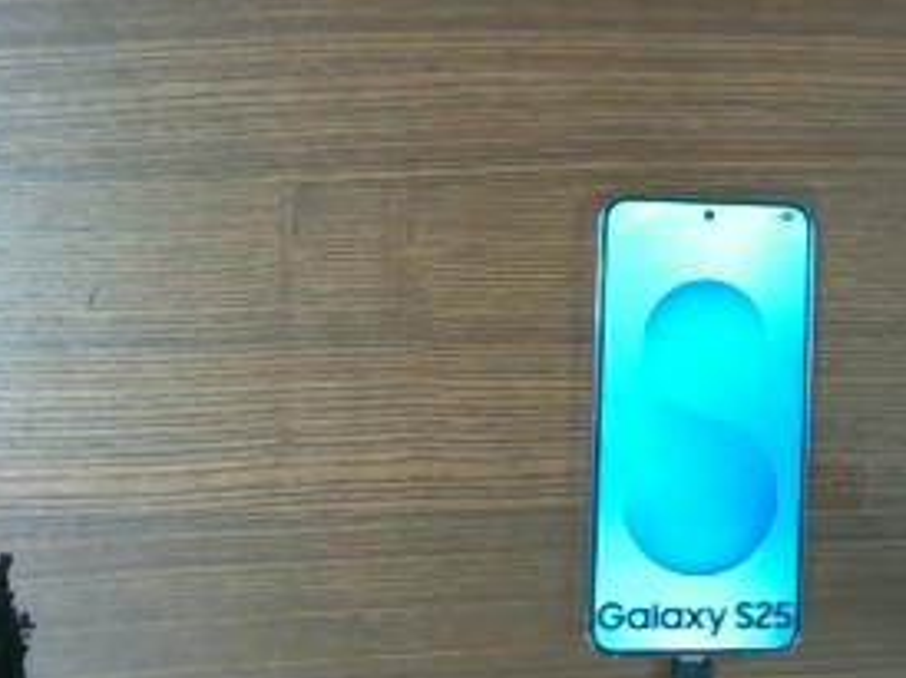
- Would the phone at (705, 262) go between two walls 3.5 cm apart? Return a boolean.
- false
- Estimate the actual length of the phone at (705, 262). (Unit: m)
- ~0.145 m
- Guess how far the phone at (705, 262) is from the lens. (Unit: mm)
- ~347 mm
